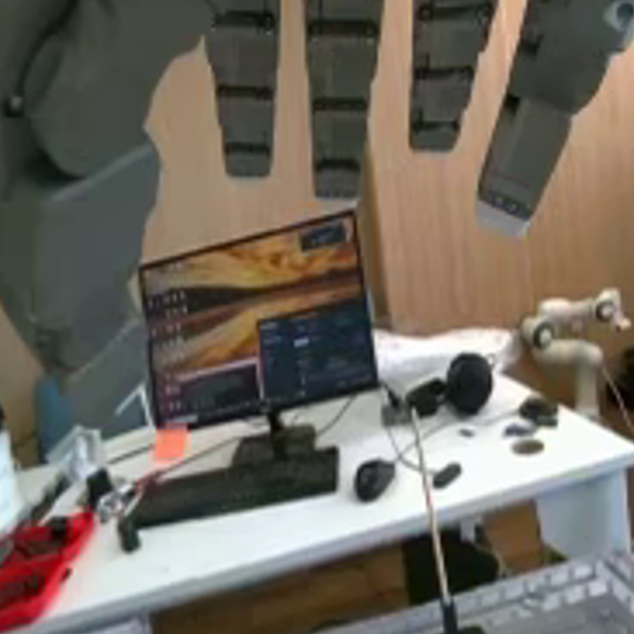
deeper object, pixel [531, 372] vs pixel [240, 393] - pixel [531, 372]
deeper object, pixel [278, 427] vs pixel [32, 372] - pixel [32, 372]
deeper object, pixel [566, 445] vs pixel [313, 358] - pixel [313, 358]
